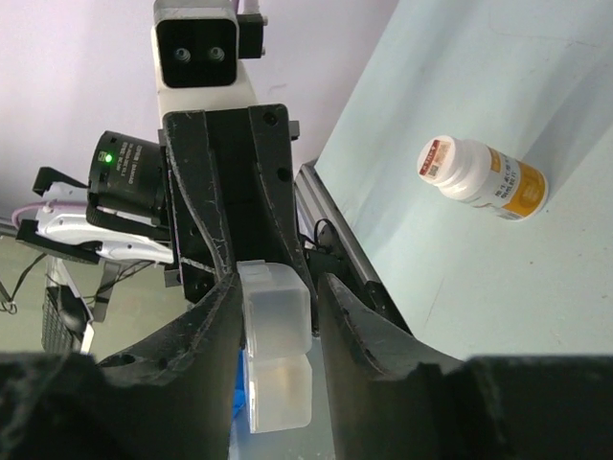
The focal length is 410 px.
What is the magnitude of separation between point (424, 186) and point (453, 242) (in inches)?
3.63

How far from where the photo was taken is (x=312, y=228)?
73.4 centimetres

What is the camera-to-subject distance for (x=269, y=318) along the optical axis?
0.142 m

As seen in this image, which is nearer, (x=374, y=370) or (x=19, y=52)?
(x=374, y=370)

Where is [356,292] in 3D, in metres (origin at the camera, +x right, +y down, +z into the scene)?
(0.066, 0.084, 0.558)

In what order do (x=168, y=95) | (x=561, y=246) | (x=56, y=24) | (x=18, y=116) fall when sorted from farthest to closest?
(x=18, y=116)
(x=56, y=24)
(x=561, y=246)
(x=168, y=95)

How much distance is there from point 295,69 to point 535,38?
1.369 ft

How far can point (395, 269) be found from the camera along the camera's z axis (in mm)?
512

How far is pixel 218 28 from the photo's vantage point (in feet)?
0.665

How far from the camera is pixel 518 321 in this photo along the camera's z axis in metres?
0.353

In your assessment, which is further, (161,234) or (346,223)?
(346,223)

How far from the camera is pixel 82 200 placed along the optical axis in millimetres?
431

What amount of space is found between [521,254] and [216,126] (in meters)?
0.288

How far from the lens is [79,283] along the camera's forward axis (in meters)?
0.862

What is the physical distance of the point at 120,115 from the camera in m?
0.705

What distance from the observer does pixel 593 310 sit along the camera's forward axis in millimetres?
305

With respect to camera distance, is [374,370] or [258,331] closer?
[374,370]

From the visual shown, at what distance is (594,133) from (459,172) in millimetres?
116

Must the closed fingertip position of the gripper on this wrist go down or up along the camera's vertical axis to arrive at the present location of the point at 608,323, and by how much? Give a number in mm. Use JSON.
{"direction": "down", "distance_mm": 47}

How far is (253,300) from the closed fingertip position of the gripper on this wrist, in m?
0.015

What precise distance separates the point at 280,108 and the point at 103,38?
1.883 feet

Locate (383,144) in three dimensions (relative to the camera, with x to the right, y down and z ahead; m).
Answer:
(0.111, -0.124, 0.606)

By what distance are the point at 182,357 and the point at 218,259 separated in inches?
4.02

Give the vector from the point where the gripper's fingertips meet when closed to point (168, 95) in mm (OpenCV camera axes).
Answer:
(-65, -91, 69)

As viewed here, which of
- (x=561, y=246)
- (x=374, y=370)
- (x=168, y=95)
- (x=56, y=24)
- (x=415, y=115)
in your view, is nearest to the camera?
(x=374, y=370)

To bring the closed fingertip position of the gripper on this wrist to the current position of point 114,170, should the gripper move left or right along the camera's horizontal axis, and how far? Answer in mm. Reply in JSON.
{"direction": "left", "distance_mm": 122}

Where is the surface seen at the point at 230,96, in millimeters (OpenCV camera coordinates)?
(-42, -74, 226)
